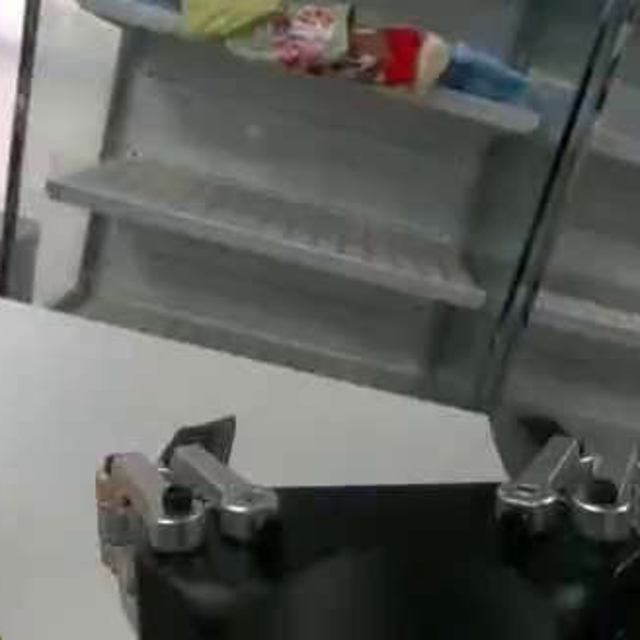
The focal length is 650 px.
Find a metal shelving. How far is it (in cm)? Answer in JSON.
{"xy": [192, 205], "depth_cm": 134.9}
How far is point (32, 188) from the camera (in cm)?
123.5
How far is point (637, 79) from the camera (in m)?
1.45
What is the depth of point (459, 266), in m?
1.47
